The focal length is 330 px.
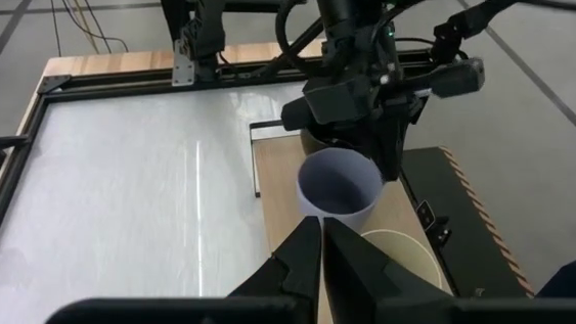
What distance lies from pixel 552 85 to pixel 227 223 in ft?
7.561

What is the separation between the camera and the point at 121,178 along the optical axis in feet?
2.080

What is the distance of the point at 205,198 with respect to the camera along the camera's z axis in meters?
0.611

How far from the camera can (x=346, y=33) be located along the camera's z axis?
27.6cm

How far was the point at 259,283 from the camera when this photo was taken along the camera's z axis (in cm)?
6.2

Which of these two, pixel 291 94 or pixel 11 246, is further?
pixel 291 94

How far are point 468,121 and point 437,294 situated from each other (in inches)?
79.55

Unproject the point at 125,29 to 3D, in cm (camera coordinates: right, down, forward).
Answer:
(-108.2, -88.3, 222.9)

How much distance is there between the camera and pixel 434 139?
5.645ft

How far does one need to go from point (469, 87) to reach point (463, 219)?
1374mm

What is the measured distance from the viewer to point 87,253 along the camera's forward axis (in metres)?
0.537

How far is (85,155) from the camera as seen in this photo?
66.8 centimetres

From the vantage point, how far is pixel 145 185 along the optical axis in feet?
2.052

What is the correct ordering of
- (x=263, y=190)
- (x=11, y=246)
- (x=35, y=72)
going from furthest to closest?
(x=35, y=72) → (x=11, y=246) → (x=263, y=190)

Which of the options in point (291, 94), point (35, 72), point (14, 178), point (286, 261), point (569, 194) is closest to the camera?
point (286, 261)

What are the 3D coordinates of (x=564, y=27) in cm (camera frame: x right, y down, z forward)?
(201.4, -98.4, 240.5)

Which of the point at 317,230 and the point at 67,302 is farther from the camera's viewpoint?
the point at 67,302

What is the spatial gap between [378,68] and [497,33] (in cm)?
267.8

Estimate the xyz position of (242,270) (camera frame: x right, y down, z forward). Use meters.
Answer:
(-0.072, 0.175, 0.528)

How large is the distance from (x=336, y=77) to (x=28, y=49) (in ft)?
9.380

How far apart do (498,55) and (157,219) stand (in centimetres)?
248.2

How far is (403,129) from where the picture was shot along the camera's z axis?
0.991 feet

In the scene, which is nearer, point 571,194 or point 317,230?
point 317,230
